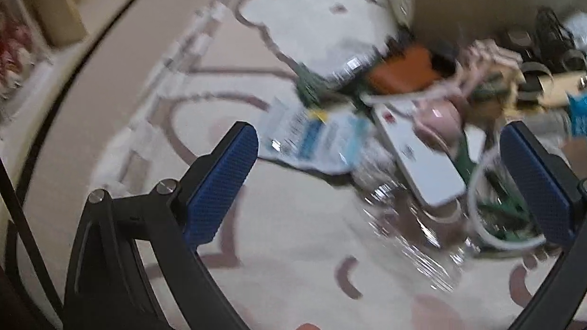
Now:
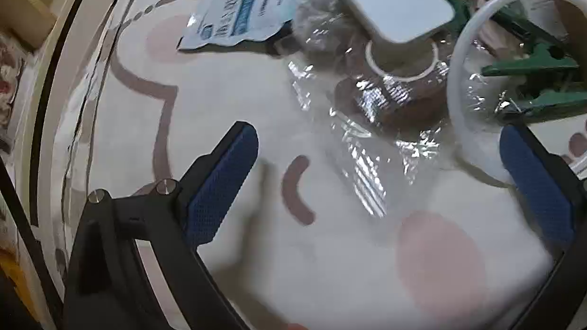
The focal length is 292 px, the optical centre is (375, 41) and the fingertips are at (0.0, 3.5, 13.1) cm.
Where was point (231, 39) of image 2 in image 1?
[299, 162]
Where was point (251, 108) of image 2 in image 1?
[314, 220]
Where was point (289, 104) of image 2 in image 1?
[345, 223]
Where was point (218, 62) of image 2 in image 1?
[286, 178]
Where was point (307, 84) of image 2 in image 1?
[360, 212]
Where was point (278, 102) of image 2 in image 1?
[337, 219]
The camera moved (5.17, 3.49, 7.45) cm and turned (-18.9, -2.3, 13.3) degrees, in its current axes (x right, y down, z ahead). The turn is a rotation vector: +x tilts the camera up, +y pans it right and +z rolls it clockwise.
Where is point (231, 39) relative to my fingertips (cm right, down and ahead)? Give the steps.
Same point in image 1: (299, 162)
Lens distortion: noticeable, but triangulation still works here
Without the rotation = (299, 162) rotated by (18.9, 2.3, -13.3) degrees = (334, 71)
Shift in x = 334 - 231 = 103 px
Pixels from centre = 334 - 375 = -41 px
Depth = (focal length * move right - pixels from centre * move ahead) / shift = (292 * 5.17 - (-41) * 7.45) / 103 = (1509.64 - (-305.45)) / 103 = 1815.09 / 103 = 17.6 cm
Right of the camera ~ -9.5 cm
Down from the camera ~ -0.2 cm
From the fingertips = (right, down, depth) - fingertips = (-9.5, -0.2, 17.6) - (0.0, 3.5, 13.1) = (-9.5, -3.7, 4.5) cm
Would the fingertips close on that exact spot? no
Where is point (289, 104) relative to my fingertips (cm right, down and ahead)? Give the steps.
Same point in image 1: (345, 223)
Lens distortion: noticeable, but triangulation still works here
Without the rotation = (345, 223) rotated by (18.9, 2.3, -13.3) degrees = (387, 110)
Shift in x = 387 - 289 = 98 px
Pixels from centre = 387 - 375 = 12 px
Depth = (focal length * move right - pixels from centre * move ahead) / shift = (292 * 5.17 - 12 * 7.45) / 98 = (1509.64 - 89.4) / 98 = 1420.24 / 98 = 14.5 cm
Right of the camera ~ -4.5 cm
Down from the camera ~ 3.3 cm
From the fingertips = (right, down, depth) - fingertips = (-4.5, 3.3, 14.5) - (0.0, 3.5, 13.1) = (-4.5, -0.2, 1.4) cm
Would the fingertips close on that exact spot? maybe
